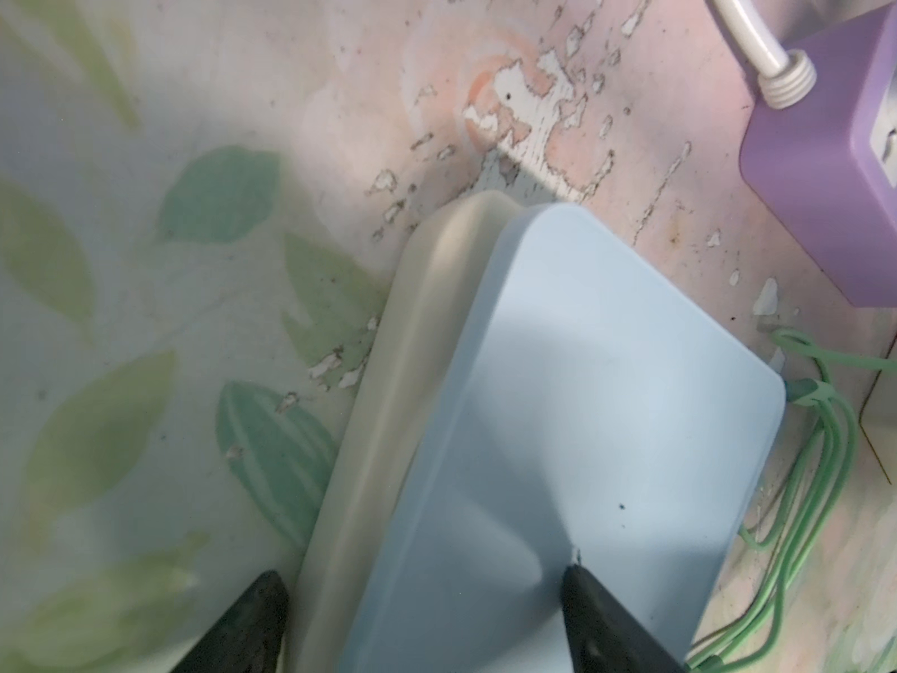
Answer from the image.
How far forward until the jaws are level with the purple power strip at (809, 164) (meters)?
Roughly 0.088 meters ahead of the tips.

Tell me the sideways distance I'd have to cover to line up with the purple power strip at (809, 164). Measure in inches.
Something like 5.5 inches right.

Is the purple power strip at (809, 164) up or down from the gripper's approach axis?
The gripper should go up.

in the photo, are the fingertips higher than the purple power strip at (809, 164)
No.

